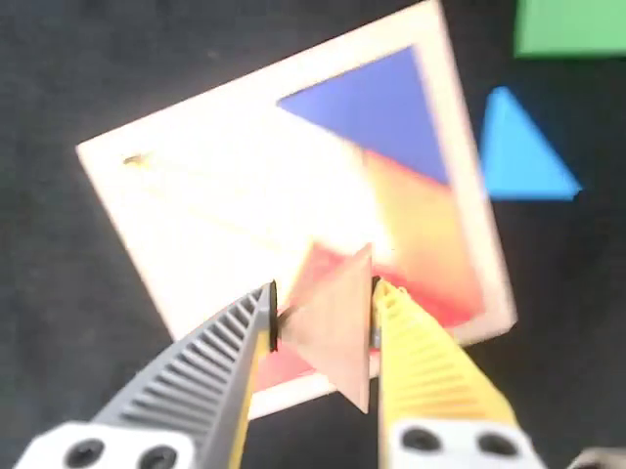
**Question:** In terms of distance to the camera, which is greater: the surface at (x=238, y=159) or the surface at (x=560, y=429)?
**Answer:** The surface at (x=560, y=429)

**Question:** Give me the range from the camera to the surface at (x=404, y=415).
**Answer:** 3.2in

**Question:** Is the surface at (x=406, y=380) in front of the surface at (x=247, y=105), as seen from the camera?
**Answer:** Yes

